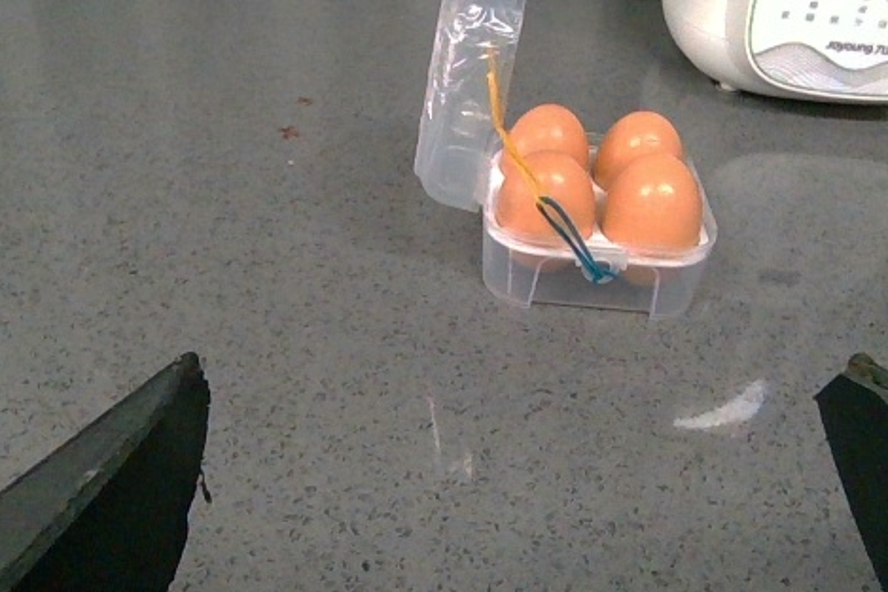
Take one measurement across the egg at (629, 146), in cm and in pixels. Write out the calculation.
True size ≈ 3.8 cm
Endpoints: (597, 159), (675, 129)
Size in pixels = sqrt((675 - 597)^2 + (159 - 129)^2) = 84 px
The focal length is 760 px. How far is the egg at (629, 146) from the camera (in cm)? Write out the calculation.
Distance = focal length * true size / size in pixels = 760 * 3.8 / 84 = 34.4 cm
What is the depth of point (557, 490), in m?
0.250
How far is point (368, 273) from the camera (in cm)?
34.5
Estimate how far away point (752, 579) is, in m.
0.226
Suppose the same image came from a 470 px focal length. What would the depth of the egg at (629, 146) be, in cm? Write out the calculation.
Distance = focal length * true size / size in pixels = 470 * 3.8 / 84 = 21.3 cm
